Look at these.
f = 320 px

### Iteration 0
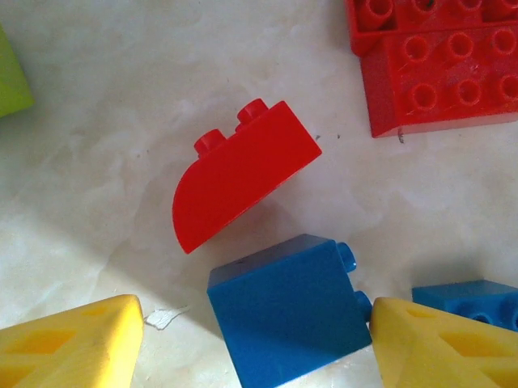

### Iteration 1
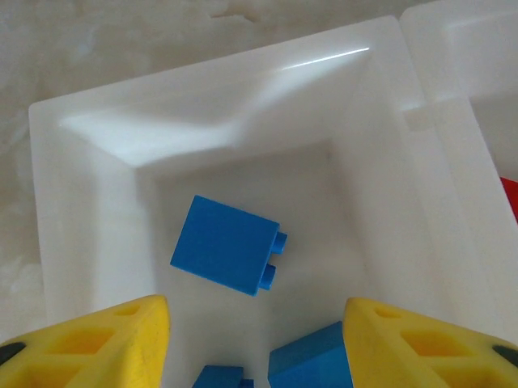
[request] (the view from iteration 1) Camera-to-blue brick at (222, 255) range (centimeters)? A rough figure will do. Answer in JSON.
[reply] {"estimate_cm": 13}
